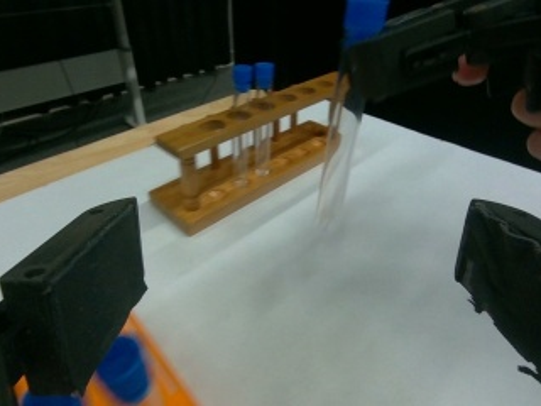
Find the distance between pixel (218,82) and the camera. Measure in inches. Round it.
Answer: 98
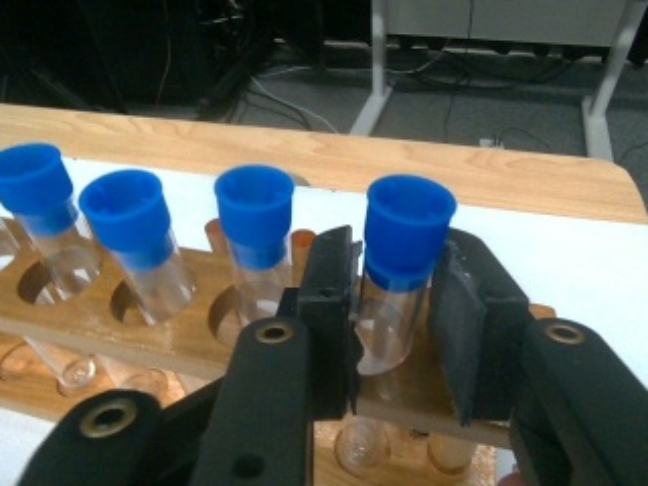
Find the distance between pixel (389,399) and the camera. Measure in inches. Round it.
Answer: 3
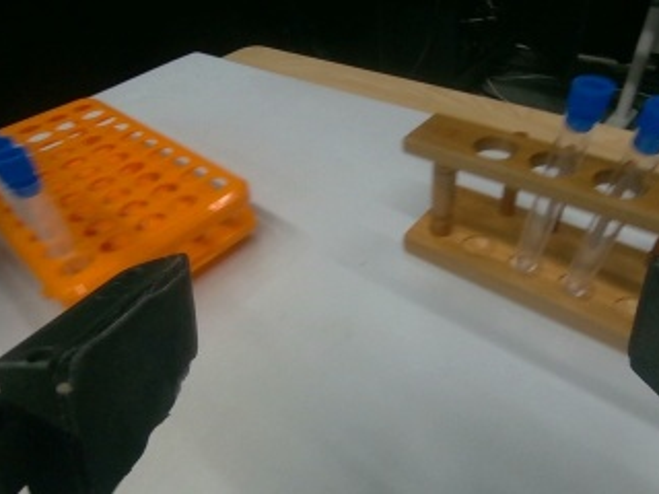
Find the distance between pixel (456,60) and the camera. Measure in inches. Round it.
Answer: 63
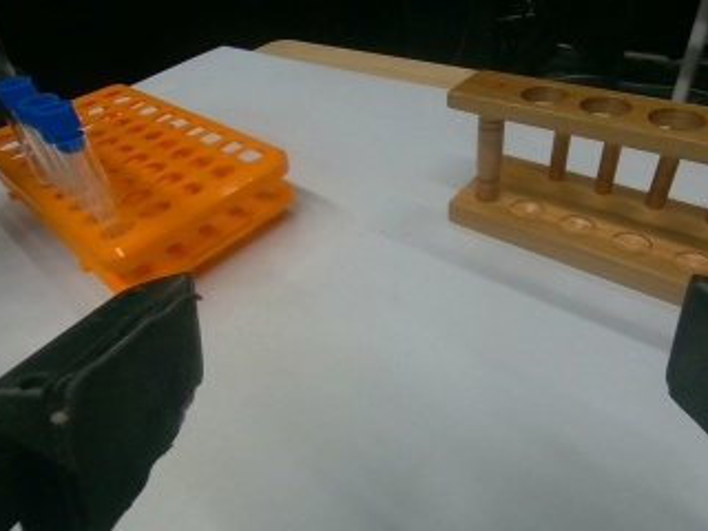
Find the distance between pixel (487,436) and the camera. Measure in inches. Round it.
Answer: 8
